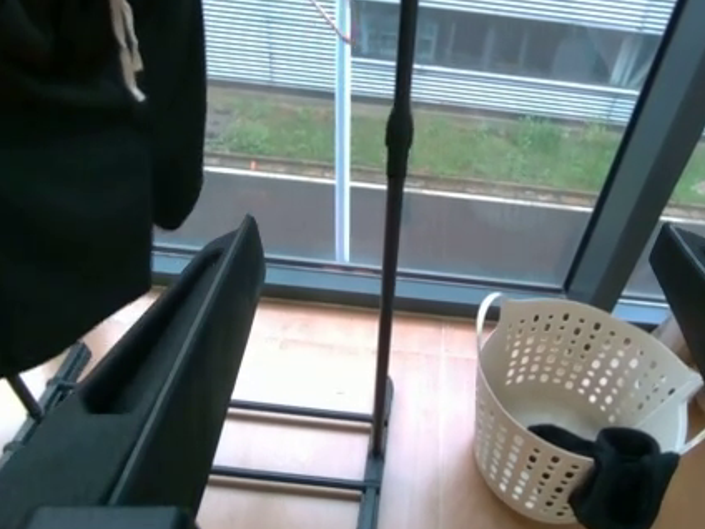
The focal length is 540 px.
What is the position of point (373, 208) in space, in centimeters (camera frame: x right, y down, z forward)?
(6.0, -14.8, 144.8)

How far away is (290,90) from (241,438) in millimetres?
785

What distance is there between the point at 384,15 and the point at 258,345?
830 mm

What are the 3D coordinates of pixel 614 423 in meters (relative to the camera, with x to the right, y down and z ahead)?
(0.607, 0.369, 1.172)

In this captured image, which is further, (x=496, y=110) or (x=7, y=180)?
(x=496, y=110)

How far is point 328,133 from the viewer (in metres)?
1.303

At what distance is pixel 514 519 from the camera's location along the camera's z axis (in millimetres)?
1114

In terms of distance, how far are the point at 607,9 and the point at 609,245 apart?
545 mm

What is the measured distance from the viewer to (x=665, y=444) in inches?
38.54

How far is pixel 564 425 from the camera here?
4.067 ft

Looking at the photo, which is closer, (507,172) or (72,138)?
(72,138)

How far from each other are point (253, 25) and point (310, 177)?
39.1 centimetres

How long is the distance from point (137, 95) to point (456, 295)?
101.0cm

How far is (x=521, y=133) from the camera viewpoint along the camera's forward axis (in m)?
1.224

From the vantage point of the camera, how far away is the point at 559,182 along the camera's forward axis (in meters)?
1.297

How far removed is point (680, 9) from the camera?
3.165 feet

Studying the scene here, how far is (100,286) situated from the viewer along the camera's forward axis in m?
0.752

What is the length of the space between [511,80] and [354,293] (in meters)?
0.688

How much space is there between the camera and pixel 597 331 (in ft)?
3.726

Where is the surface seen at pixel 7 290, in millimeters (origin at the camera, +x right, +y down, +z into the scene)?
(-378, 29, 639)

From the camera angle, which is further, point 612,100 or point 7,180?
point 612,100
